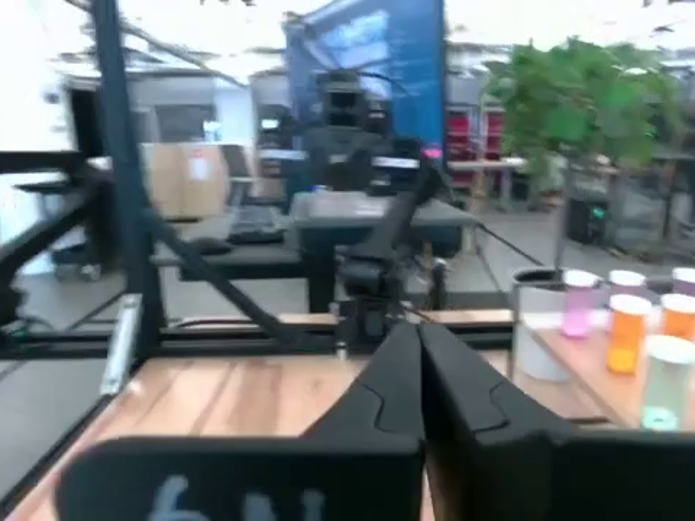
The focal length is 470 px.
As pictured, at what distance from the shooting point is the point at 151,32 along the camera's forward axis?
12.113 feet

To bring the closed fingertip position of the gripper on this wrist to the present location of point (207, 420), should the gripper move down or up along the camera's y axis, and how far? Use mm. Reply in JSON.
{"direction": "down", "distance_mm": 179}

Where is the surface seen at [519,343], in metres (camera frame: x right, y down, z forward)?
(0.251, 0.122, 0.673)

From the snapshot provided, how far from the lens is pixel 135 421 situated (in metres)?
0.59

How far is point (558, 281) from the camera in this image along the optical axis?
0.65 meters

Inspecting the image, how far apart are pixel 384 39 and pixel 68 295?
3.38 metres

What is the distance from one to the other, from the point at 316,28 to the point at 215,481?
1.23m

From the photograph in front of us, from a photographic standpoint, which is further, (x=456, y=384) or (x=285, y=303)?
(x=285, y=303)

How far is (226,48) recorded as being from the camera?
12.289 ft

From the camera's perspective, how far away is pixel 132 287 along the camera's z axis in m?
0.73

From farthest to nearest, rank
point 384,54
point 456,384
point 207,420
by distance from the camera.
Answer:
point 384,54
point 207,420
point 456,384

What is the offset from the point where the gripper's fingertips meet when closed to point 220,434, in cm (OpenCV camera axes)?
(-16.4, 18.7, 44.9)

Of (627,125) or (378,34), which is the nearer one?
(627,125)

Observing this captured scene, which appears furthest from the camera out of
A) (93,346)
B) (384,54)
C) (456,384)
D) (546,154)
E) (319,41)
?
(319,41)

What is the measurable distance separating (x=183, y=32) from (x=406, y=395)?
4249mm

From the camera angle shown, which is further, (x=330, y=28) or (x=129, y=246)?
(x=330, y=28)

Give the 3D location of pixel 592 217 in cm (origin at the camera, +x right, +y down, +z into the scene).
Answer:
(250.9, -43.5, 466.7)

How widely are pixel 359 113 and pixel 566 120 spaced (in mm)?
289

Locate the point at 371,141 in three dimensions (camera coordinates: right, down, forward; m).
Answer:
(0.029, -0.138, 0.545)

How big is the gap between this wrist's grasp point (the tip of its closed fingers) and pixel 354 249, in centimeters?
64.8

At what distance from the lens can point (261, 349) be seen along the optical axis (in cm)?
75.3

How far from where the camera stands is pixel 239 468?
36 millimetres

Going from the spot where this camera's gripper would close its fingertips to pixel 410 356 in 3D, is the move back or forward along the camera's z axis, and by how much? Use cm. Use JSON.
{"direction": "back", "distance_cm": 2.3}

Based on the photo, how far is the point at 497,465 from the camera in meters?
0.05

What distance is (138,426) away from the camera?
1.894 ft

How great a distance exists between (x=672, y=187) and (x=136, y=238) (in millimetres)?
5113

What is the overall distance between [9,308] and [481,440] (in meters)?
0.90
